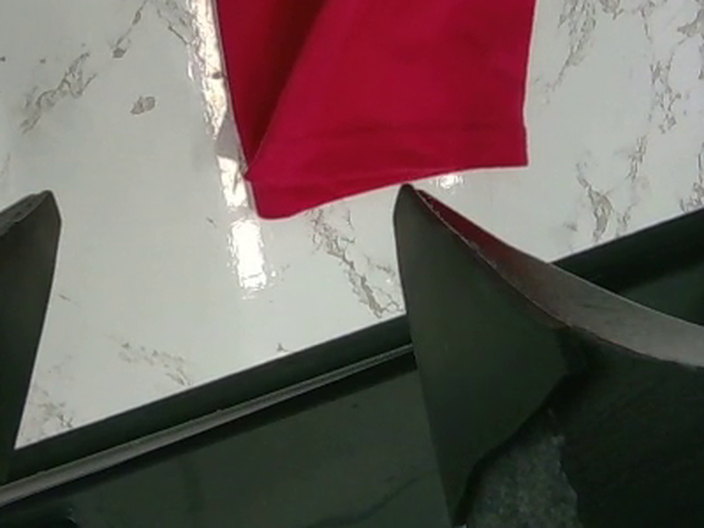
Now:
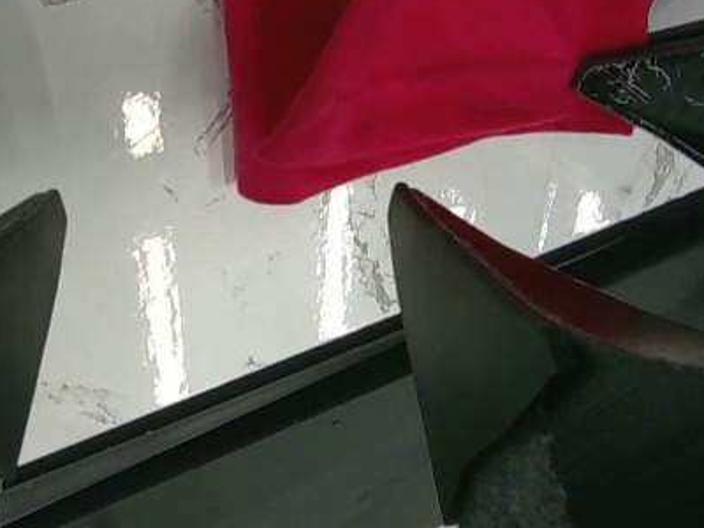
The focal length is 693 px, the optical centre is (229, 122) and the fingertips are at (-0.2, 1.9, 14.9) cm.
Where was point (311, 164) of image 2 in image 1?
[277, 184]
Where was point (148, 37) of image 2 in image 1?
[191, 129]
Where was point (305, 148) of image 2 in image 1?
[271, 173]
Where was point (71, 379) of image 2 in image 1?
[158, 346]
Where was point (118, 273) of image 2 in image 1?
[179, 274]
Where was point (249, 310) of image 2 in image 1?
[274, 307]
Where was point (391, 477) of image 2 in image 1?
[412, 464]
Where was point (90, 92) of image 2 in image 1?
[158, 162]
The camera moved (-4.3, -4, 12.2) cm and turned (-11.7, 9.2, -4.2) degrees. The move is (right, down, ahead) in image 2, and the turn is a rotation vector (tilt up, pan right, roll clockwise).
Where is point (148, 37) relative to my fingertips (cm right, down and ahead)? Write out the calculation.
In image 1: (191, 129)
Lens distortion: small
Corrected for the turn = (191, 129) rotated by (11.7, -9.2, 4.2) degrees = (80, -23)
Shift in x = 80 - 148 = -68 px
Pixels from centre = 80 - 229 = -149 px
Depth = (focal length * move right - pixels from centre * move ahead) / shift = (693 * (-4.3) - (-149) * 12.2) / (-68) = (-2979.9 - (-1817.8)) / (-68) = -1162.1 / (-68) = 17.1 cm
Right of the camera = (x - centre x) * depth / focal length = (148 - 229) * 17.1 / 693 = -2.0 cm
Down from the camera = (y - centre y) * depth / focal length = (37 - 122) * 17.1 / 693 = -2.1 cm
From the fingertips = (right, down, depth) - fingertips = (-2.0, -2.1, 17.1) - (-0.2, 1.9, 14.9) = (-1.8, -4.0, 2.2) cm
Would the fingertips close on that exact spot? no
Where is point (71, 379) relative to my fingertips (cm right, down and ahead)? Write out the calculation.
In image 1: (158, 346)
Lens distortion: small
Corrected for the turn = (158, 346) rotated by (11.7, -9.2, 4.2) degrees = (37, 192)
Shift in y = 192 - 379 = -187 px
Pixels from centre = 192 - 122 = 70 px
Depth = (focal length * move down - pixels from centre * move ahead) / shift = (693 * (-4) - 70 * 12.2) / (-187) = (-2772 - 854) / (-187) = -3626 / (-187) = 19.4 cm
Right of the camera = (x - centre x) * depth / focal length = (71 - 229) * 19.4 / 693 = -4.4 cm
Down from the camera = (y - centre y) * depth / focal length = (379 - 122) * 19.4 / 693 = 7.2 cm
From the fingertips = (right, down, depth) - fingertips = (-4.4, 7.2, 19.4) - (-0.2, 1.9, 14.9) = (-4.2, 5.3, 4.5) cm
Would the fingertips close on that exact spot? no
